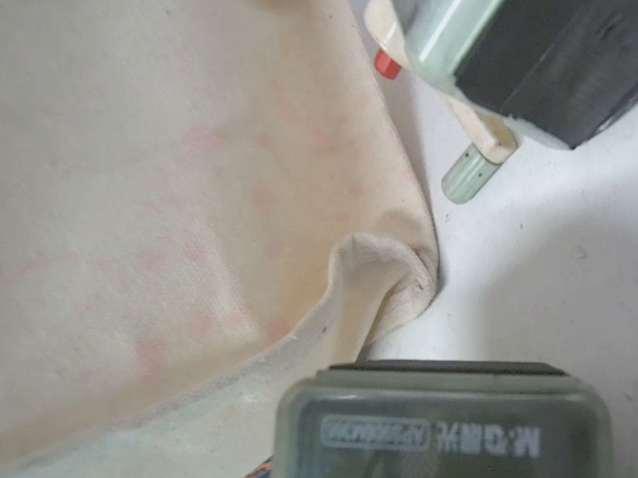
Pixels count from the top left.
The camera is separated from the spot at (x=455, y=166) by 135 millimeters.
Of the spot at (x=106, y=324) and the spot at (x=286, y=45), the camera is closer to the spot at (x=106, y=324).
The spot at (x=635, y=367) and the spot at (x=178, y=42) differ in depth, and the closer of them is the spot at (x=635, y=367).
